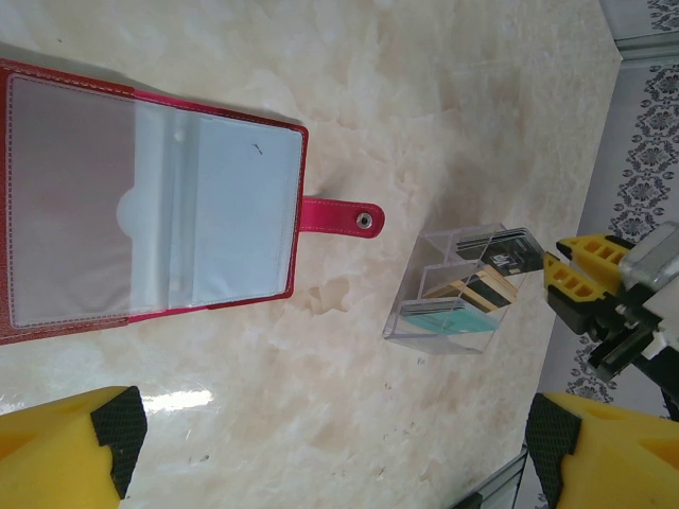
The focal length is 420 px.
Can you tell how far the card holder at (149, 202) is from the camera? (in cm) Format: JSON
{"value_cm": 18.3}
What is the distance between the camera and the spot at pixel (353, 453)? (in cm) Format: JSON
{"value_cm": 35.8}
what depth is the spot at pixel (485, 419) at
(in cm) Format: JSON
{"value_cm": 57.6}
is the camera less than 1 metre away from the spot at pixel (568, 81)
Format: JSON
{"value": true}
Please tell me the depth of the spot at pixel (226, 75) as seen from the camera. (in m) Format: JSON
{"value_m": 0.207}
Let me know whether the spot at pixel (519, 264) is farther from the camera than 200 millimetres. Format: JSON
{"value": true}
